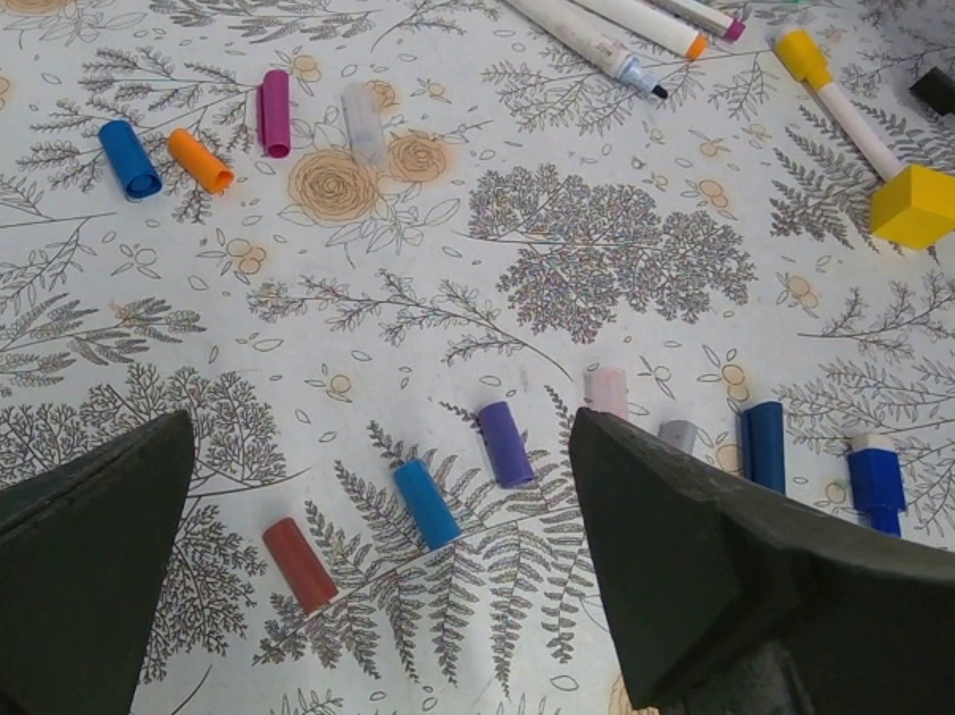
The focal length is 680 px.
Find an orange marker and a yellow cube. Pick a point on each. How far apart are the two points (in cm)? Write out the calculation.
Orange marker: pixel (210, 172), depth ≈ 28.5 cm
Yellow cube: pixel (920, 198), depth ≈ 30.3 cm
Gap across the image ≈ 31.3 cm
Depth gap = 30.3 - 28.5 = 1.8 cm
Distance = √(gap across the image² + depth gap²) = √(31.3² + 1.8²) = 31.4 cm
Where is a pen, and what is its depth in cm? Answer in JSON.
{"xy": [541, 5], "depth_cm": 34.7}
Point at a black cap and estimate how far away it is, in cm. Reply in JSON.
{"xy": [938, 92], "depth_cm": 35.4}
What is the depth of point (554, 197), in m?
0.311
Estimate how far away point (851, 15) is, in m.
0.390
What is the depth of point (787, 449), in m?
0.272
